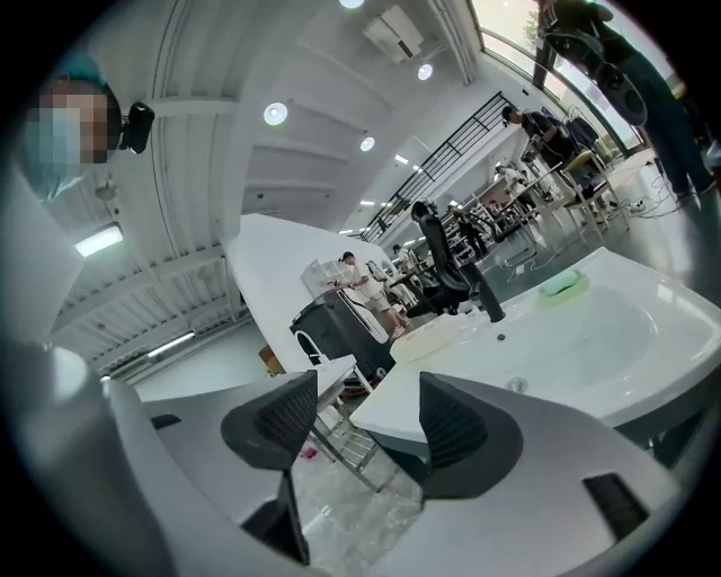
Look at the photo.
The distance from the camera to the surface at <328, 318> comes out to 1.59 m.
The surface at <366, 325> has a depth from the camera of 1.81 m.
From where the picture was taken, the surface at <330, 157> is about 5.27 m away.
